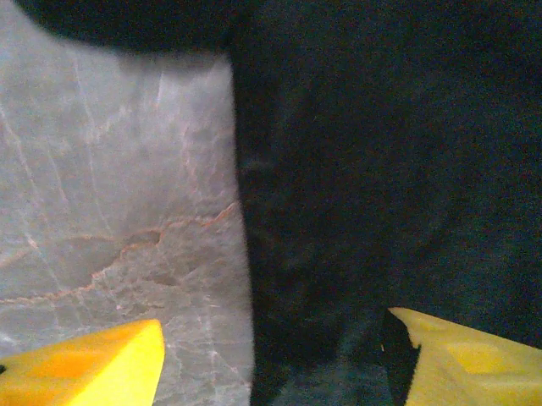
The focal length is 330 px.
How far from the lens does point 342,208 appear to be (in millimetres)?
98

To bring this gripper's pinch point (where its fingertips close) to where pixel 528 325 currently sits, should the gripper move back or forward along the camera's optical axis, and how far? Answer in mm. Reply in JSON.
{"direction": "forward", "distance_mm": 19}

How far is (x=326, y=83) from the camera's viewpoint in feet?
0.30

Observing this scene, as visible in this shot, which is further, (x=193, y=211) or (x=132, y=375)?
(x=193, y=211)

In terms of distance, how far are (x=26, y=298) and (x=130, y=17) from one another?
8.7 cm

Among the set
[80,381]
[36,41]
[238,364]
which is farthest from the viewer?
[238,364]

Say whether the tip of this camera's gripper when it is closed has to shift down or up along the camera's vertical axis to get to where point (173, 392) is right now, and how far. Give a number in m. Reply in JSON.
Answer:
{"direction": "down", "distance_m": 0.028}

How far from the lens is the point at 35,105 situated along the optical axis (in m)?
0.09

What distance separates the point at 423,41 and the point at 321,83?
0.099ft

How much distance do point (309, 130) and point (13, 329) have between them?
0.357 feet

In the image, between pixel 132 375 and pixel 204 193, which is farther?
pixel 204 193

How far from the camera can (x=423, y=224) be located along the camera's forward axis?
102 millimetres

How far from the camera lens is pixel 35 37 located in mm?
85

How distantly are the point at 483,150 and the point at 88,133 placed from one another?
0.11 meters

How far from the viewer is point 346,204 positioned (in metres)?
0.10

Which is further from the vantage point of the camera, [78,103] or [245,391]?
[245,391]

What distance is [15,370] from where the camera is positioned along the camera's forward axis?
0.06 metres

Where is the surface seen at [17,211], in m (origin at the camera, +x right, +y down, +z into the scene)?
(-0.071, 0.002, 0.094)

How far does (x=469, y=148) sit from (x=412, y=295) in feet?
0.16

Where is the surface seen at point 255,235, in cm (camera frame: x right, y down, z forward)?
(-0.3, 0.9, 9.9)

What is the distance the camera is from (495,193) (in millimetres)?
101

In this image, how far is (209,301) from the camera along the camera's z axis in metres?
0.10

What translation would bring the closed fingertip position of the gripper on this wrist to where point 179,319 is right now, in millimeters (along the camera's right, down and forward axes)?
(-28, 2, 11)

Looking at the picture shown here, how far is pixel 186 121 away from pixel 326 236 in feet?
0.17

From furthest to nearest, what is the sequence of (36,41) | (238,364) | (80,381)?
(238,364) > (36,41) > (80,381)

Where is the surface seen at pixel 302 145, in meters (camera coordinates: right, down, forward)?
(0.010, -0.017, 0.094)

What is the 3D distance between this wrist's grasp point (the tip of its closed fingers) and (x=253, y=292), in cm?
1.4
